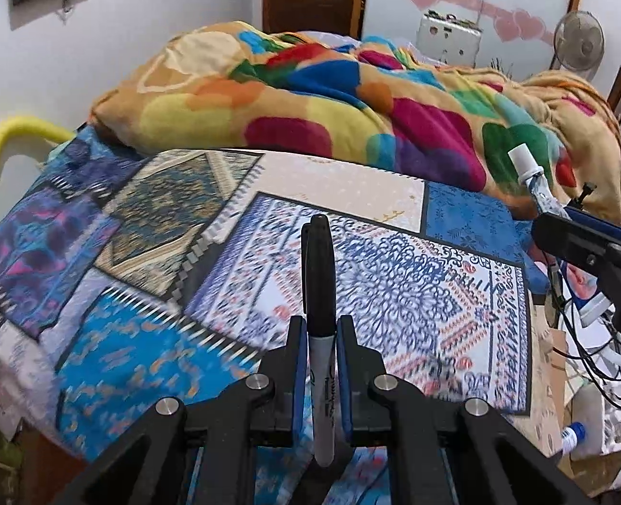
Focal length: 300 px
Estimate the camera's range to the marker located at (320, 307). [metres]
It's about 0.114 m away.
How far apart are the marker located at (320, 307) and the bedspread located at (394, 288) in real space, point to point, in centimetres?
About 16.6 cm, straight-line.
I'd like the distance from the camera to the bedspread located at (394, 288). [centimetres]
That's 26.2 cm.
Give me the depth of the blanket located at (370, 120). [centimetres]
41.6 cm from the camera.
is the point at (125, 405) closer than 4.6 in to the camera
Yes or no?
No.
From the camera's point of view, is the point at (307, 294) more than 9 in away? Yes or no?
No.
